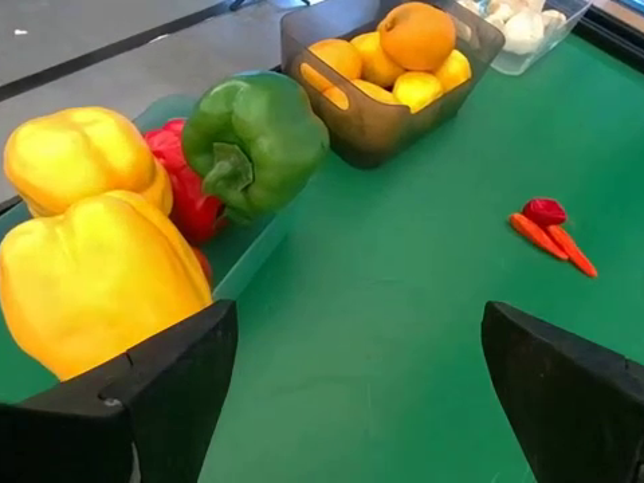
The estimated depth of the green pepper at x=256, y=138 from the camera is twenty-two centimetres.
The green pepper at x=256, y=138 has a width of seven centimetres.
